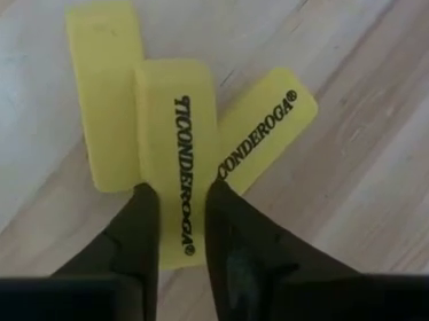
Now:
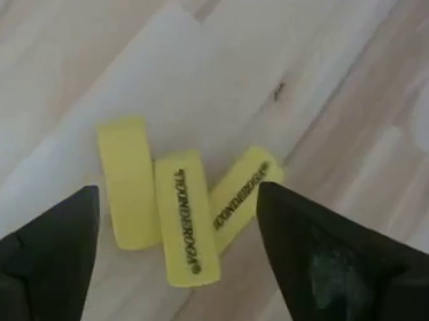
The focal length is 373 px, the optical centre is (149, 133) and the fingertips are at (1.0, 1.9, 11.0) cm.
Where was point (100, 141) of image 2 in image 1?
[70, 30]
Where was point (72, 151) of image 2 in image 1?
[31, 46]
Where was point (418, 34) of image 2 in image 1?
out of view
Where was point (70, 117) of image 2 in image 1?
out of view
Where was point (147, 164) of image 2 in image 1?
[138, 63]
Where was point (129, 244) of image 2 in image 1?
[107, 186]
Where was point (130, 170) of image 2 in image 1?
[112, 73]
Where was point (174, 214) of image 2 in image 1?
[171, 162]
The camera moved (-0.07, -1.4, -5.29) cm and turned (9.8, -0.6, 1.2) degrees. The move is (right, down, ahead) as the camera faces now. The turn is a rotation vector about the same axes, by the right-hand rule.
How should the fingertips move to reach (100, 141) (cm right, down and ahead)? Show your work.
Match in image 1: (70, 30)
Lens distortion: small
Without the rotation = (70, 30) rotated by (-9.8, 0.6, -1.2) degrees = (75, 98)
Disparity in y = 98 - 141 = -43 px
Pixels from centre = 98 - 133 = -35 px
Depth = (focal length × move down - pixels from centre × move ahead) / disparity = (373 × (-1.4) - (-35) × (-5.29)) / (-43) = (-522.2 - 185.15) / (-43) = -707.35 / (-43) = 16.4 cm
Right of the camera = (x - centre x) × depth / focal length = (100 - 149) × 16.4 / 373 = -2.2 cm
Down from the camera = (y - centre y) × depth / focal length = (141 - 133) × 16.4 / 373 = 0.4 cm
Offset = (right, down, depth) - fingertips = (-2.2, 0.4, 16.4) - (1.0, 1.9, 11.0) = (-3.2, -1.5, 5.4) cm
Between the fingers? no
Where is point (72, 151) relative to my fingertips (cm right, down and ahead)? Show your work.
Match in image 1: (31, 46)
Lens distortion: small
Without the rotation = (31, 46) rotated by (-9.8, 0.6, -1.2) degrees = (37, 114)
Disparity in y = 114 - 151 = -37 px
Pixels from centre = 114 - 133 = -19 px
Depth = (focal length × move down - pixels from centre × move ahead) / disparity = (373 × (-1.4) - (-19) × (-5.29)) / (-37) = (-522.2 - 100.51) / (-37) = -622.71 / (-37) = 16.8 cm
Right of the camera = (x - centre x) × depth / focal length = (72 - 149) × 16.8 / 373 = -3.5 cm
Down from the camera = (y - centre y) × depth / focal length = (151 - 133) × 16.8 / 373 = 0.8 cm
Offset = (right, down, depth) - fingertips = (-3.5, 0.8, 16.8) - (1.0, 1.9, 11.0) = (-4.5, -1.1, 5.8) cm
Between the fingers? no
